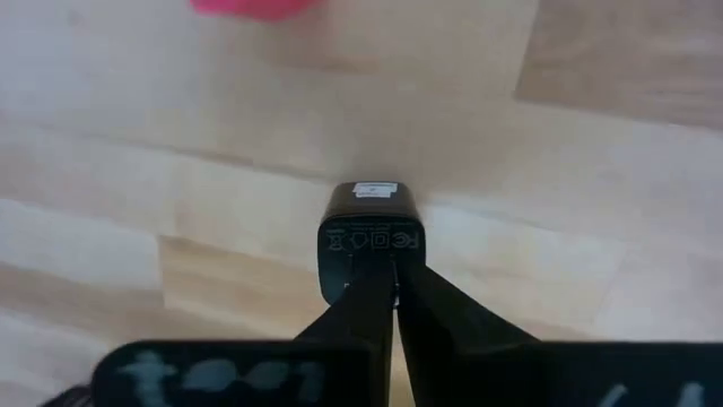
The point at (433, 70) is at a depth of 12.8 cm.
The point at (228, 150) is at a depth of 15.6 cm.
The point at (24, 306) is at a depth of 22.6 cm.
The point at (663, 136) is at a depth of 12.1 cm.
